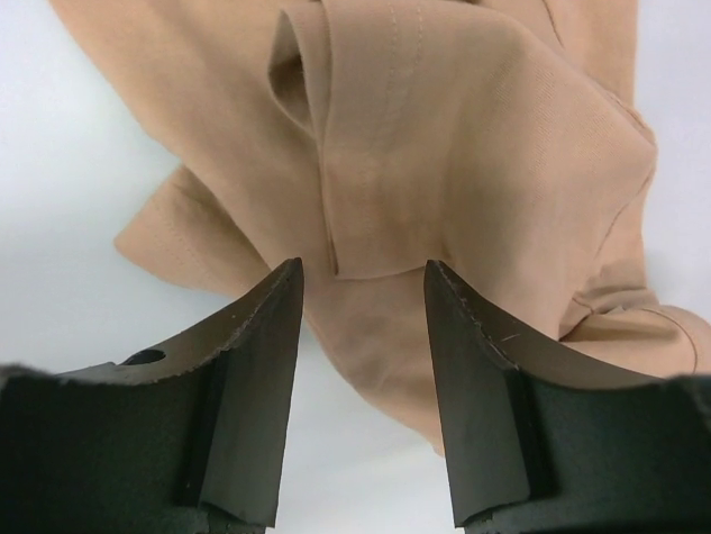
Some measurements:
the spot at pixel (211, 68) range from camera ... 15.0 centimetres.
deeper of the spot at pixel (235, 75) and the spot at pixel (621, 296) ... The spot at pixel (621, 296).
depth of the spot at pixel (164, 120) ... 14.7 centimetres.
the spot at pixel (75, 268) or the spot at pixel (276, 470) farther away ... The spot at pixel (75, 268).
